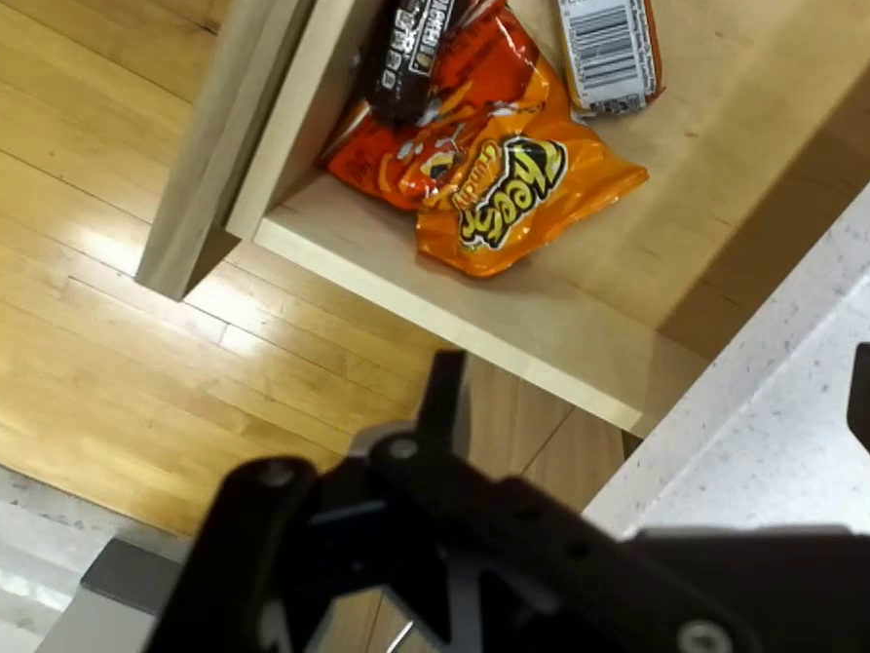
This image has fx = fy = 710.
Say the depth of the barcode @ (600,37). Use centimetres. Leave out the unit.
30.8

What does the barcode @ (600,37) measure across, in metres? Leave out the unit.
0.025

